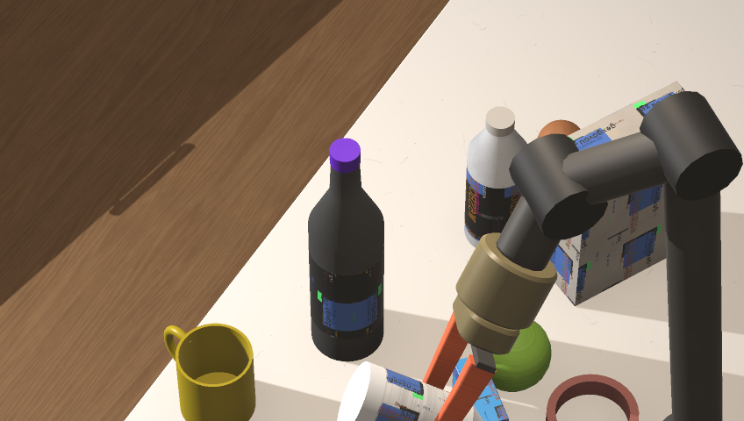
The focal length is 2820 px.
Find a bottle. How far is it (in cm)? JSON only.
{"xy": [491, 175], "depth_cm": 291.2}
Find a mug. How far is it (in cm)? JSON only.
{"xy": [213, 372], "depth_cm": 291.4}
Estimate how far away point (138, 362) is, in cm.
398.6
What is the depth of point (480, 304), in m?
2.364
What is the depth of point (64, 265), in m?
4.092
